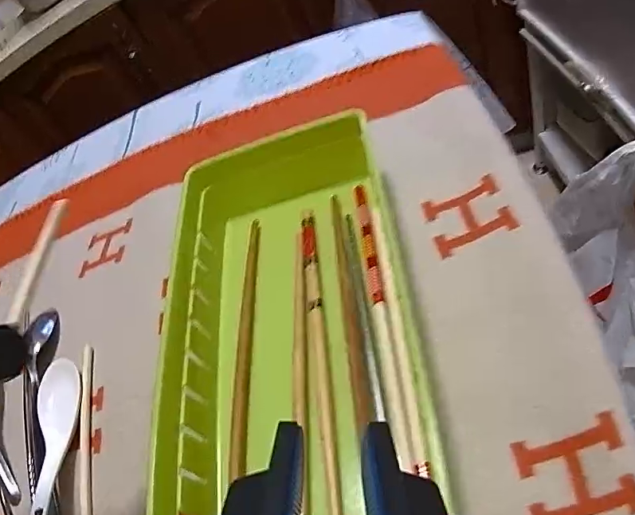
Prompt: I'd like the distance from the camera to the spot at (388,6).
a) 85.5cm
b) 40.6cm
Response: a) 85.5cm

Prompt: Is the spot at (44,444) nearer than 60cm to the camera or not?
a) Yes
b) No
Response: a) Yes

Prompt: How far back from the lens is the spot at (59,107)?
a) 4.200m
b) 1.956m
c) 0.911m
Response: c) 0.911m

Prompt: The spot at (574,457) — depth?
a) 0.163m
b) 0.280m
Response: a) 0.163m

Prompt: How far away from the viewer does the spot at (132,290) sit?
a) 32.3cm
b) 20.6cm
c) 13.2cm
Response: a) 32.3cm

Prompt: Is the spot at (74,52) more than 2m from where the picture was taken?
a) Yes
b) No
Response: b) No

